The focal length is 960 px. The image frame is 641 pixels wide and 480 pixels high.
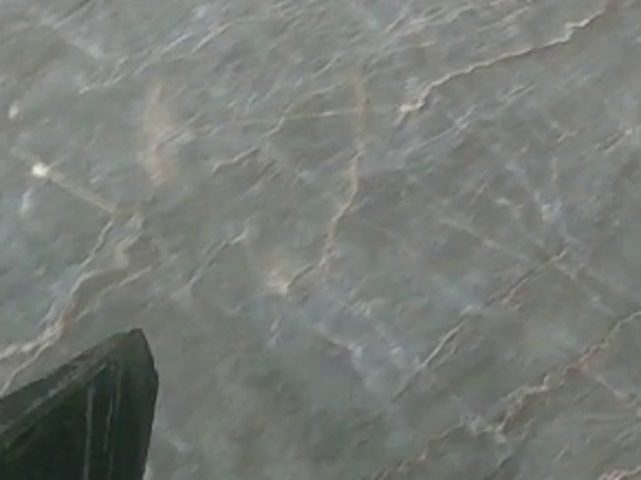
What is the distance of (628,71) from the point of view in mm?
253

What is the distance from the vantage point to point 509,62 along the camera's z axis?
0.250m

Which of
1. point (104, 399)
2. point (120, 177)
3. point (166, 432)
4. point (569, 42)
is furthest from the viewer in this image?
point (569, 42)

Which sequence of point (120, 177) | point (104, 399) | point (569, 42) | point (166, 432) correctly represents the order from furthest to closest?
point (569, 42)
point (120, 177)
point (166, 432)
point (104, 399)

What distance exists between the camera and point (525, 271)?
0.737ft

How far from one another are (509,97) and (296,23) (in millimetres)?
58

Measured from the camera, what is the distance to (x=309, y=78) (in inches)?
9.46

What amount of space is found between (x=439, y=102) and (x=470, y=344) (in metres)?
0.065

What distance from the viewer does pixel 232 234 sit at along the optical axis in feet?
0.726

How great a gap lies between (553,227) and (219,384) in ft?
0.292

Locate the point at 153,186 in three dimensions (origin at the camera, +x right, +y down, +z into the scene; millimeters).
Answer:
(-37, -12, 224)

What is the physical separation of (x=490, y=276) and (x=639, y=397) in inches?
1.77

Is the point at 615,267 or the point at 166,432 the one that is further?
the point at 615,267

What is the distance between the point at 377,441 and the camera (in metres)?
0.205

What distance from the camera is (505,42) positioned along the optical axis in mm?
252

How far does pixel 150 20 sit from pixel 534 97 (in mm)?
99

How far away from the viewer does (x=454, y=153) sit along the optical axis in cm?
23.6

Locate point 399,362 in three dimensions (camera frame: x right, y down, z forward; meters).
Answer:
(0.018, 0.027, 0.212)

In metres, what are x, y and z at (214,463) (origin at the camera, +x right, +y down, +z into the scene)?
(-0.021, 0.046, 0.200)

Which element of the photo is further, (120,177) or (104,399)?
(120,177)

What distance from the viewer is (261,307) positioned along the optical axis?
0.704 ft

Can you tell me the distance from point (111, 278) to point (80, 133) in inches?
1.46
